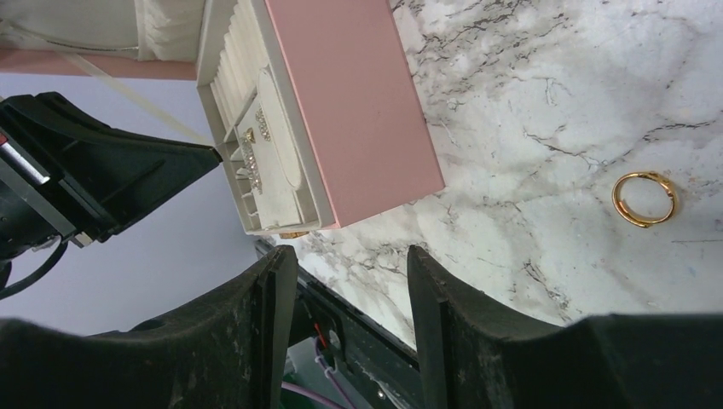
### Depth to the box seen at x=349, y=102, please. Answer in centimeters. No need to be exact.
roughly 21 centimeters

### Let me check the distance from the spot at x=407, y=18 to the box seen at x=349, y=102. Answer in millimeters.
roughly 64 millimeters

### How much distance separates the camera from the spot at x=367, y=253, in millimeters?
roughly 358 millimeters

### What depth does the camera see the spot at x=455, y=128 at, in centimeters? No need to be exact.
roughly 21 centimeters

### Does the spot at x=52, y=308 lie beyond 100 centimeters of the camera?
no

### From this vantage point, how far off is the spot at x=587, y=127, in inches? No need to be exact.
roughly 6 inches

